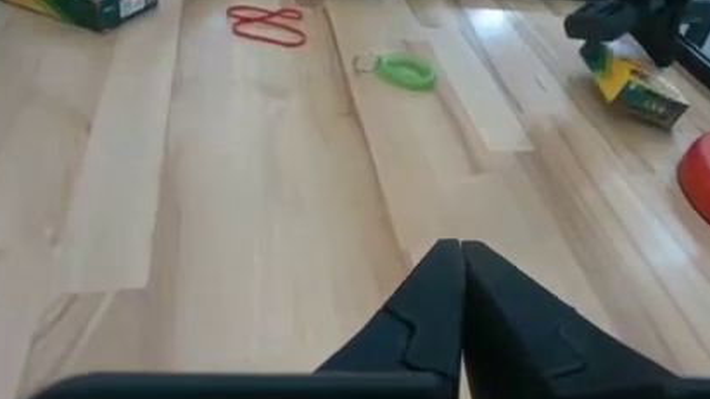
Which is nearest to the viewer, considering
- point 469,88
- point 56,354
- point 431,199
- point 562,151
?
point 56,354

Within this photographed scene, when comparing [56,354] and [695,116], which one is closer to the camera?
[56,354]

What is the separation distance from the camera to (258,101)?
1.428 ft

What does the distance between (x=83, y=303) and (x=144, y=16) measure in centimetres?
31.1

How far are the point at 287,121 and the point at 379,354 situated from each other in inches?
14.53

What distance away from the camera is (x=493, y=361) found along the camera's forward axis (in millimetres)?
78

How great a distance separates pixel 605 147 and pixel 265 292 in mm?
305

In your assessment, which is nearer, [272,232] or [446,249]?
[446,249]

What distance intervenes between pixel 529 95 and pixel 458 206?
179 millimetres

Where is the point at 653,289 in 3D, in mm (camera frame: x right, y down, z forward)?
(187, 56, 334)

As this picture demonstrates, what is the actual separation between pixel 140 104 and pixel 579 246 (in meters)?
0.32

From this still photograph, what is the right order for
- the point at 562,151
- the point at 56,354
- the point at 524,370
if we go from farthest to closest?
1. the point at 562,151
2. the point at 56,354
3. the point at 524,370

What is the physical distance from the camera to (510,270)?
0.289 feet

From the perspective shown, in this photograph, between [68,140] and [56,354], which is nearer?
[56,354]

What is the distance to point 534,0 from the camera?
666 mm

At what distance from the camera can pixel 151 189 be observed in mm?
355

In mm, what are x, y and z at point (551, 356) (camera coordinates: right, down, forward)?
(22, 18, 62)

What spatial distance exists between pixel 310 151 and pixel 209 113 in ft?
0.27

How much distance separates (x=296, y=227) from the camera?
0.34 metres

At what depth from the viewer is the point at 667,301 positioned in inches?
12.89

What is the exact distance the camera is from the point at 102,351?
0.27m

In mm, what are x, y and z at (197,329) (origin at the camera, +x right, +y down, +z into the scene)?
(-76, 63, 287)

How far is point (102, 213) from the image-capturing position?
33.5 cm
